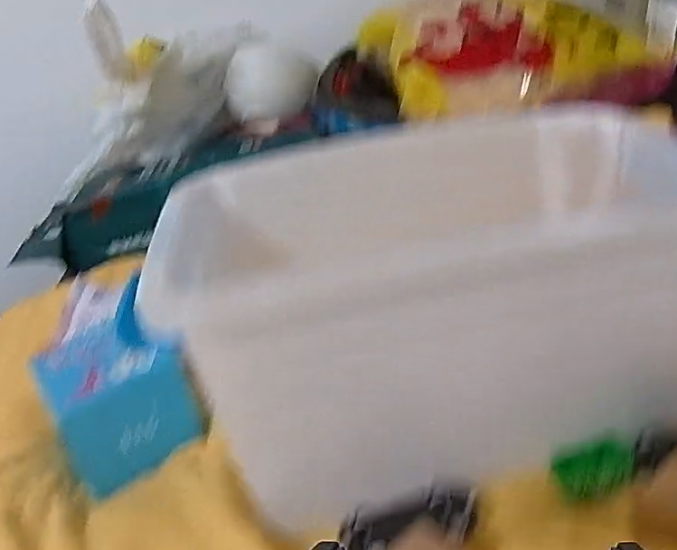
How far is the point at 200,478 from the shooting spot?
34.5cm

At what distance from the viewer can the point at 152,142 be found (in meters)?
0.660

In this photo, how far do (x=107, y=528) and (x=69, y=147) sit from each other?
56.4 cm

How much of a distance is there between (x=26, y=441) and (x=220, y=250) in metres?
0.178

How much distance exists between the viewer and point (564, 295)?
257 mm

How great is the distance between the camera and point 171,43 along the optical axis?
62.9 centimetres

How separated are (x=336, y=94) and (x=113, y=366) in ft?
1.255

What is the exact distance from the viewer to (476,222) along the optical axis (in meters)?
0.407

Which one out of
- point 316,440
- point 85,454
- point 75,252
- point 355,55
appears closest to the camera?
point 316,440

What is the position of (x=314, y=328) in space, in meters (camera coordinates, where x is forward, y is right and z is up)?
(0.248, -0.009, -0.020)

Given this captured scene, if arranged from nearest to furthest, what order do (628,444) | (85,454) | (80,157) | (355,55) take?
(628,444) < (85,454) < (355,55) < (80,157)

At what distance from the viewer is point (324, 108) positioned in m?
0.654

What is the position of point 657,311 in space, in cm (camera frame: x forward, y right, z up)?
(27.0, 13.7, -1.3)

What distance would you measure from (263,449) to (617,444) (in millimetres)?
164

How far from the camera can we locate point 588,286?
0.256m

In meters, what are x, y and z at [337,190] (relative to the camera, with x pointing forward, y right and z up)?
(0.392, -0.001, 0.049)

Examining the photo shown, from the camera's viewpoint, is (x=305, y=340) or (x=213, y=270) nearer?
(x=305, y=340)

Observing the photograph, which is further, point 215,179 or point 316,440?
point 215,179

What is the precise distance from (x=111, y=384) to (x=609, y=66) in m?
0.469

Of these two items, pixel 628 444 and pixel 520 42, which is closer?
pixel 628 444

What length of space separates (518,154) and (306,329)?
0.693 ft

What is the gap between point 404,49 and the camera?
57.6 centimetres

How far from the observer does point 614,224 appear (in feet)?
0.769
